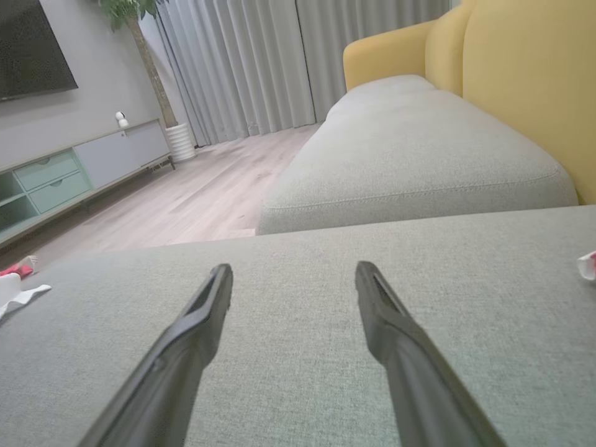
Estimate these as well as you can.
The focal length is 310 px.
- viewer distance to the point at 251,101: 150.8 in.
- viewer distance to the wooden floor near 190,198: 80.8 in.
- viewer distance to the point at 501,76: 34.0 in.
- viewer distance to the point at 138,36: 121.2 in.
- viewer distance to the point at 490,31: 37.7 in.
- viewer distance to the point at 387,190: 21.4 in.
